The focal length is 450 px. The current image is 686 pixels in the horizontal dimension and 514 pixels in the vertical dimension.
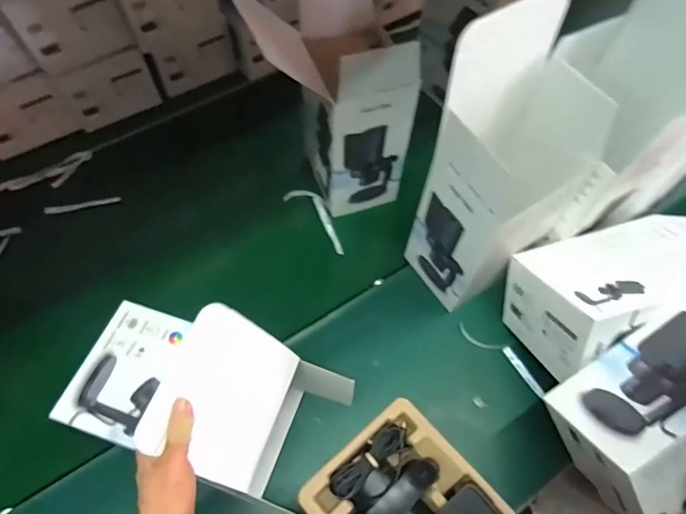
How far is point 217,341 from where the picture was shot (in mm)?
431

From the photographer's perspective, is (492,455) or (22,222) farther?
(22,222)

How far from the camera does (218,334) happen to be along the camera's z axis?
432mm

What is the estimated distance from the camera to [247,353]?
45.0 cm

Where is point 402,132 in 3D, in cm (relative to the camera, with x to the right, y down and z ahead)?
(8.5, -17.8, 66.6)

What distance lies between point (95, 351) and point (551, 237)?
60.7 centimetres

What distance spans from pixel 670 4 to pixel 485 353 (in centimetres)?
45.3

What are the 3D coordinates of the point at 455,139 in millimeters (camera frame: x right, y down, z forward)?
(116, -120, 477)

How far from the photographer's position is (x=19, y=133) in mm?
842

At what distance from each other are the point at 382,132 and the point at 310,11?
191 mm

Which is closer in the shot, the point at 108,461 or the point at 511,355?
the point at 108,461

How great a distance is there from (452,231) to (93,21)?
696 millimetres

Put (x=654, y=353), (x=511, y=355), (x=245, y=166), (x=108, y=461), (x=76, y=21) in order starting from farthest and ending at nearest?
(x=245, y=166), (x=76, y=21), (x=511, y=355), (x=108, y=461), (x=654, y=353)

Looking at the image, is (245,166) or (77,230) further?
(245,166)

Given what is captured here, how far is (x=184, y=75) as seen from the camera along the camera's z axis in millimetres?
920

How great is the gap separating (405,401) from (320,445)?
0.588 ft

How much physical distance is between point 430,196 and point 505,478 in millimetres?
376

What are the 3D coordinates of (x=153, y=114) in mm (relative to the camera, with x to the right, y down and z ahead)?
(-375, -279, 906)

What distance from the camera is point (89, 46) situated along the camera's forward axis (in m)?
0.799

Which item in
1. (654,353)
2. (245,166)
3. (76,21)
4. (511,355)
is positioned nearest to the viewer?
(654,353)

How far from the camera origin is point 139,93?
89.1 centimetres

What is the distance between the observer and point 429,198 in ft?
1.894

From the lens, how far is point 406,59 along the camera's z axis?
545 mm
